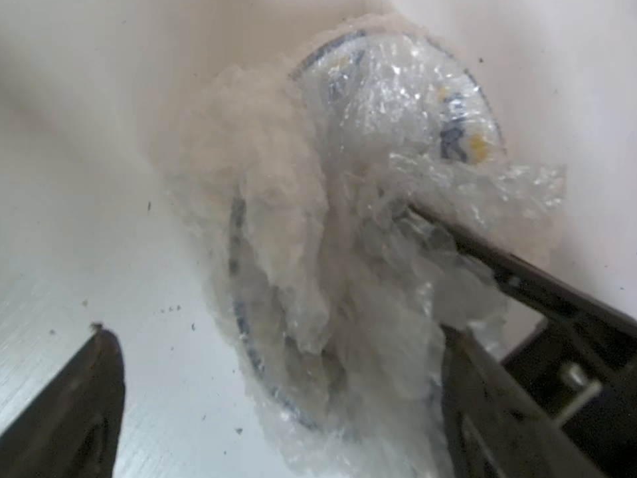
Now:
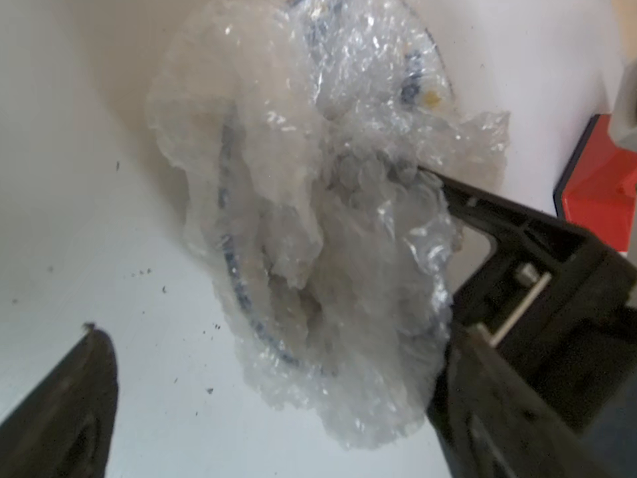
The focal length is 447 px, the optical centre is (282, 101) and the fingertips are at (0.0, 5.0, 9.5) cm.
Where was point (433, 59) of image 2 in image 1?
[477, 102]
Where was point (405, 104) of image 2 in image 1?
[446, 152]
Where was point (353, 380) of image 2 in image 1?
[377, 460]
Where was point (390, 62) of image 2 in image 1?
[423, 112]
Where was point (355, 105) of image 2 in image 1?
[387, 157]
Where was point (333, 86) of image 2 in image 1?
[359, 139]
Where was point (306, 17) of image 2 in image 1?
[322, 75]
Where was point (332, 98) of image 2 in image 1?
[359, 151]
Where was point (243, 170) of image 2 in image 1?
[248, 242]
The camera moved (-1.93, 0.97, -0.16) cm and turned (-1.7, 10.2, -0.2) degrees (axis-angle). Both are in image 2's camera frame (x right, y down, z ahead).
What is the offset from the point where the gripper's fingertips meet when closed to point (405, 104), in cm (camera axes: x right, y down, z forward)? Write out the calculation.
Match in image 1: (446, 152)
Lens distortion: small
Without the rotation = (446, 152) rotated by (1.7, -10.2, 0.2) degrees = (360, 137)
Disparity in x = 360 - 405 = -45 px
Pixels from centre = 360 - 282 = 78 px
Depth = (focal length * move right - pixels from centre * move ahead) / disparity = (447 * (-1.93) - 78 * (-0.16)) / (-45) = (-862.71 - (-12.48)) / (-45) = -850.23 / (-45) = 18.9 cm
Right of the camera = (x - centre x) * depth / focal length = (405 - 282) * 18.9 / 447 = 5.2 cm
Down from the camera = (y - centre y) * depth / focal length = (104 - 101) * 18.9 / 447 = 0.1 cm
Offset = (right, down, depth) - fingertips = (5.2, 0.1, 18.9) - (0.0, 5.0, 9.5) = (5.2, -4.9, 9.4) cm
Between the fingers? no
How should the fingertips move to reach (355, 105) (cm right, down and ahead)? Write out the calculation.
Match in image 1: (387, 157)
Lens distortion: small
Without the rotation = (387, 157) rotated by (1.7, -10.2, 0.2) degrees = (305, 143)
Disparity in x = 305 - 355 = -50 px
Pixels from centre = 305 - 282 = 23 px
Depth = (focal length * move right - pixels from centre * move ahead) / disparity = (447 * (-1.93) - 23 * (-0.16)) / (-50) = (-862.71 - (-3.68)) / (-50) = -859.03 / (-50) = 17.2 cm
Right of the camera = (x - centre x) * depth / focal length = (355 - 282) * 17.2 / 447 = 2.8 cm
Down from the camera = (y - centre y) * depth / focal length = (105 - 101) * 17.2 / 447 = 0.2 cm
Offset = (right, down, depth) - fingertips = (2.8, 0.2, 17.2) - (0.0, 5.0, 9.5) = (2.8, -4.8, 7.7) cm
Between the fingers? no
